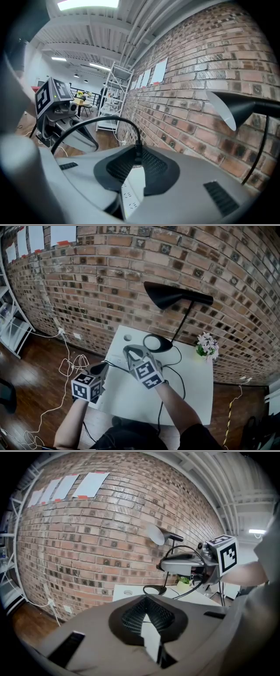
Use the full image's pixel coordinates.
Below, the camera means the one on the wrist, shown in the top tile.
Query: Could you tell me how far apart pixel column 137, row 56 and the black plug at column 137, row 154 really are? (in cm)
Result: 304.4 cm
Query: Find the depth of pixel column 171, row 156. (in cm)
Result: 6.8 cm
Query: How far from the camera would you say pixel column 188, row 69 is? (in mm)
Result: 331 mm
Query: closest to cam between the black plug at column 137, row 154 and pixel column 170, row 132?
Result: the black plug at column 137, row 154
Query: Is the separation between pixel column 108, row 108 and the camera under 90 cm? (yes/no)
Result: no
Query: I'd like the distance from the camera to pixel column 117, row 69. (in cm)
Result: 158.1 cm
